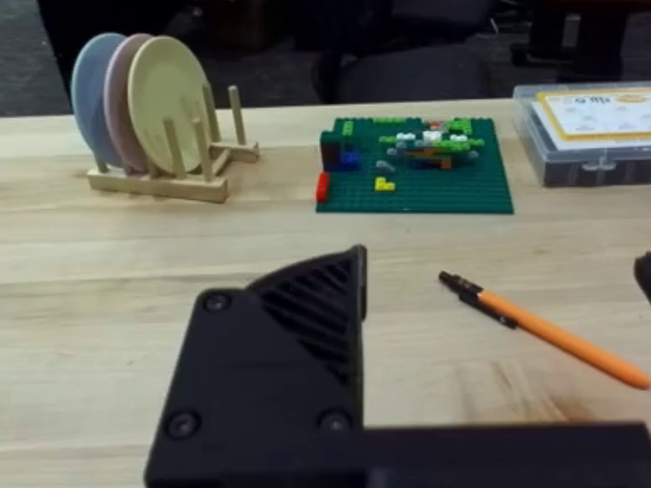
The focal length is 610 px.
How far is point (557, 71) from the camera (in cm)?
212.9
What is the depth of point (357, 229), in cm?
46.3
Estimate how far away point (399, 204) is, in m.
0.483
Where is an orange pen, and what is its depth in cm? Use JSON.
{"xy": [517, 318], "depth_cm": 38.2}
